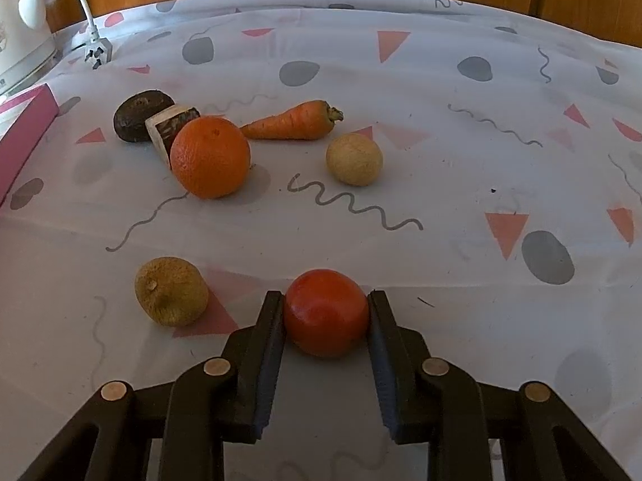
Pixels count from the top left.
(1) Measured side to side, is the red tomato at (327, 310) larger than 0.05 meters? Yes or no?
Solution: no
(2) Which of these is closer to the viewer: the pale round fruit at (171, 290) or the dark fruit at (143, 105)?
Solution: pale round fruit
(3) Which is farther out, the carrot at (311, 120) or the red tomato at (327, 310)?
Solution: carrot
